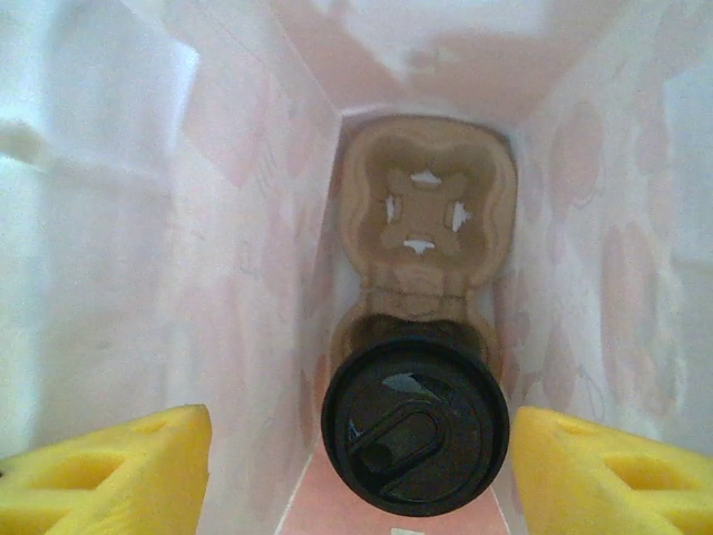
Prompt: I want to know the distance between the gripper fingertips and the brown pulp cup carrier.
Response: ~23.3 cm

